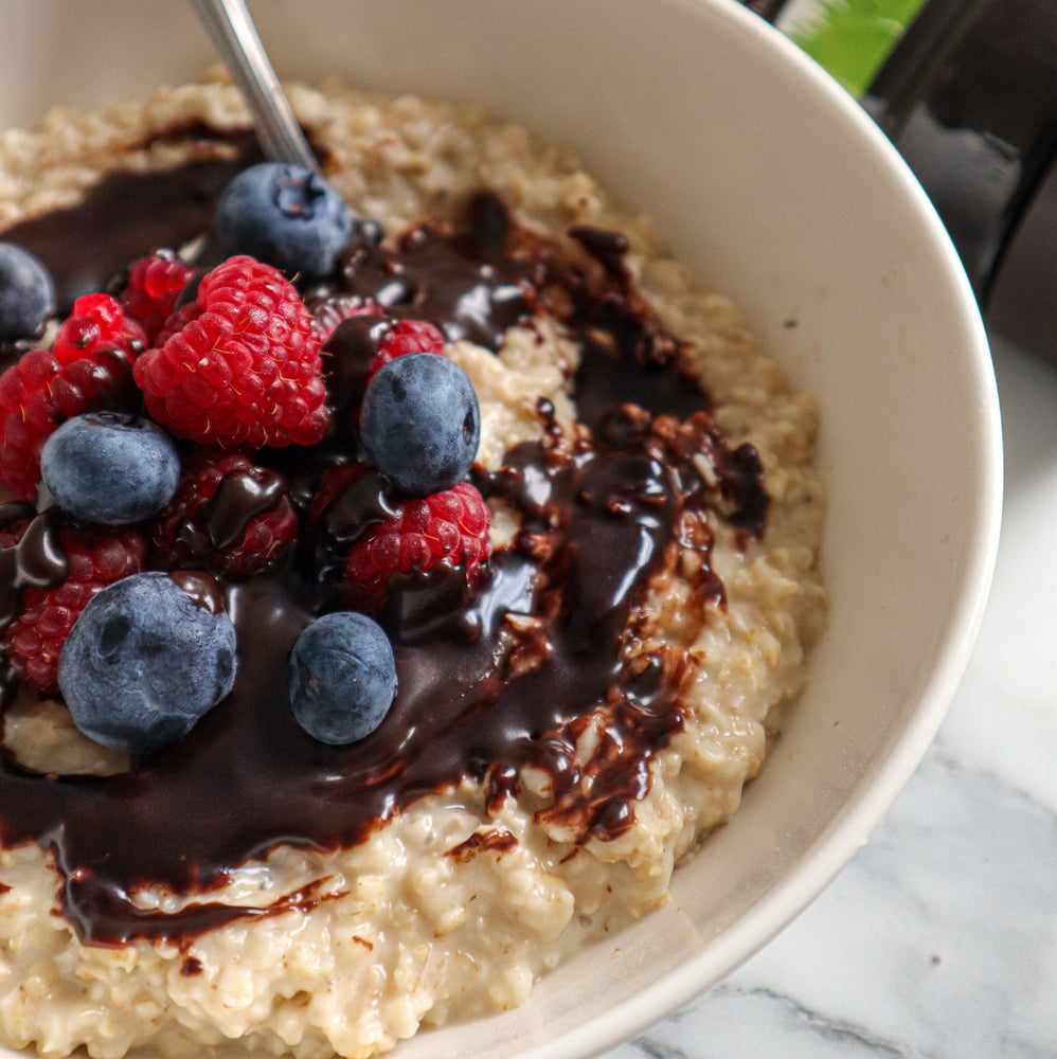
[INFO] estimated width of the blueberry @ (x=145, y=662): 18 millimetres.
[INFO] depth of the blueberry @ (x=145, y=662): 170 millimetres.
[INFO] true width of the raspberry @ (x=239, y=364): 20 millimetres.
